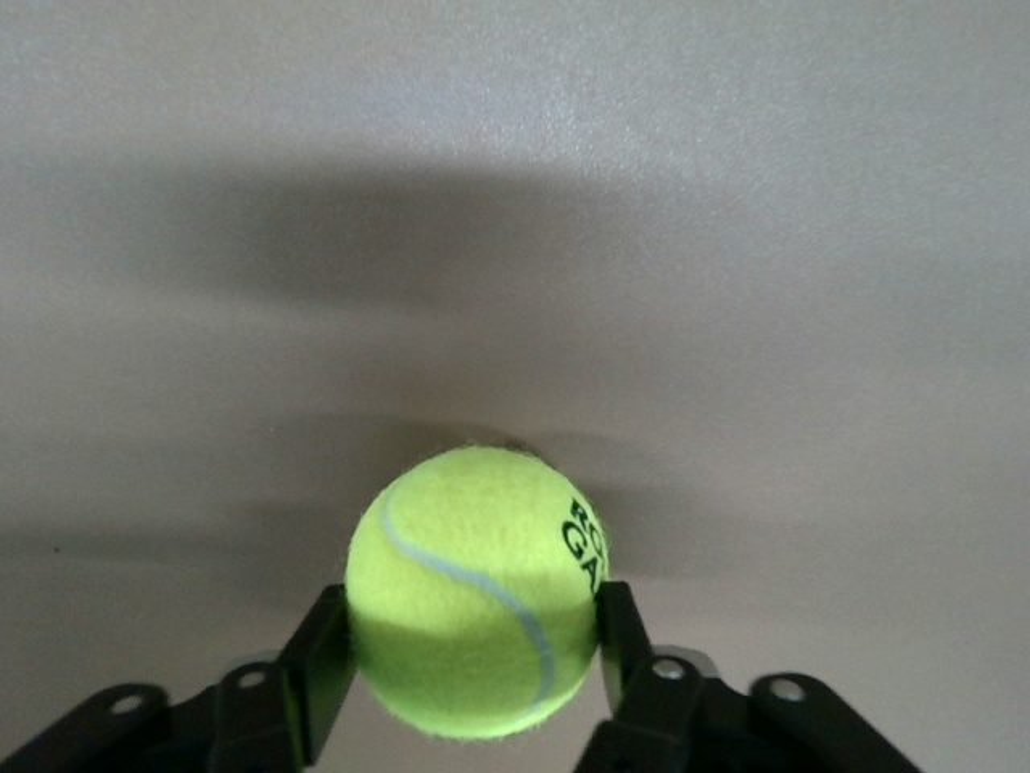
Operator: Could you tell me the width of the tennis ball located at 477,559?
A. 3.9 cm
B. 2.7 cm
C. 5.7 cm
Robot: C
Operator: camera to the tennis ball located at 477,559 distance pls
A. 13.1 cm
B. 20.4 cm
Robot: A
